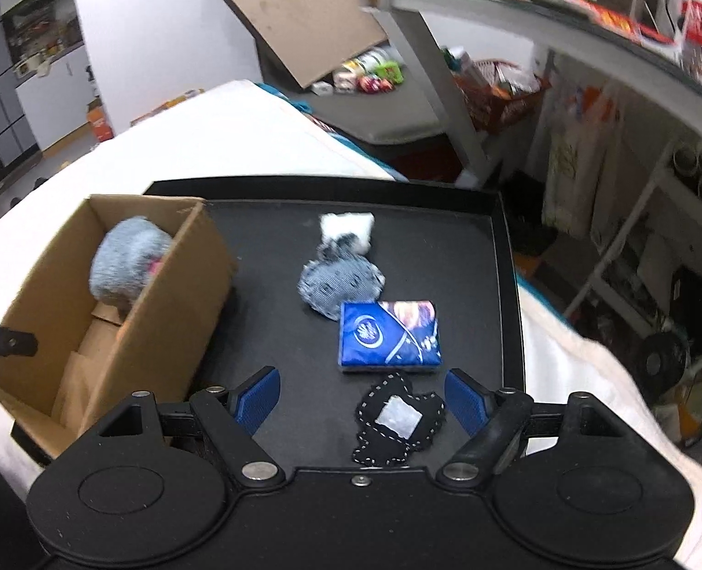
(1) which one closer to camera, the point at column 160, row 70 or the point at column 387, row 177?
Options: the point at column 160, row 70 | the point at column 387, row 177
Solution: the point at column 387, row 177
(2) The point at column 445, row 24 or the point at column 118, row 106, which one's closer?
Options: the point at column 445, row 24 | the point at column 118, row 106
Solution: the point at column 445, row 24
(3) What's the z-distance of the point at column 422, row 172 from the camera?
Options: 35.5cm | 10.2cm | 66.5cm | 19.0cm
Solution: 66.5cm
